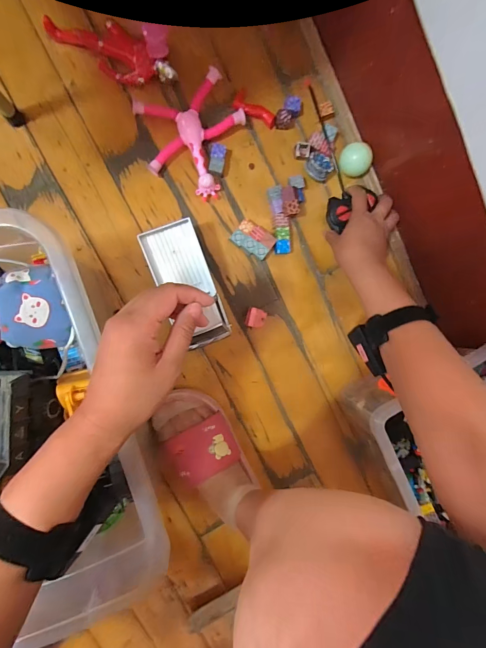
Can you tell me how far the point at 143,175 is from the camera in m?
0.506

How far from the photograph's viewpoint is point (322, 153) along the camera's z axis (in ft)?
1.718

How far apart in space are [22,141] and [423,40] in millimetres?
537

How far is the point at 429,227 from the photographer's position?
18.73 inches

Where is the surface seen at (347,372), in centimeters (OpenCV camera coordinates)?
(18.3, 8.6, 57.4)

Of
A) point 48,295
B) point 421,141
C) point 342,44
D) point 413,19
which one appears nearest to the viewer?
point 48,295

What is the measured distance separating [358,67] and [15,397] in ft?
2.021

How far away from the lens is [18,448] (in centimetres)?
32.2

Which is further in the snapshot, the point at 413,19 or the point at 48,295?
the point at 413,19

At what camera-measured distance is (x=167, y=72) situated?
0.473m

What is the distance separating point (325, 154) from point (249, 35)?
22.2cm

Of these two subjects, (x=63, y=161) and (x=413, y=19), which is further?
(x=63, y=161)

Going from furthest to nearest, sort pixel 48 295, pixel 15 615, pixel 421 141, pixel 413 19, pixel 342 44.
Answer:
pixel 342 44 → pixel 421 141 → pixel 413 19 → pixel 48 295 → pixel 15 615

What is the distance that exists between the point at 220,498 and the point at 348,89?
64.2 cm

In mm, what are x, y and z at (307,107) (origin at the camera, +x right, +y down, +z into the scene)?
(105, -353, 534)

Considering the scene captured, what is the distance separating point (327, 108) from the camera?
1.698ft

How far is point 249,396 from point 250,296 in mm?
169

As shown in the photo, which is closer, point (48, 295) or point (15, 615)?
point (15, 615)

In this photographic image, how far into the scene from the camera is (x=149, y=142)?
504mm

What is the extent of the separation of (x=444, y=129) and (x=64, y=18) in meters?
0.561

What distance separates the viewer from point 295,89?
524mm

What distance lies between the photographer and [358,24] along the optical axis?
0.444 metres

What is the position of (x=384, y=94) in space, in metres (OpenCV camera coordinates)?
(0.198, -0.321, 0.458)
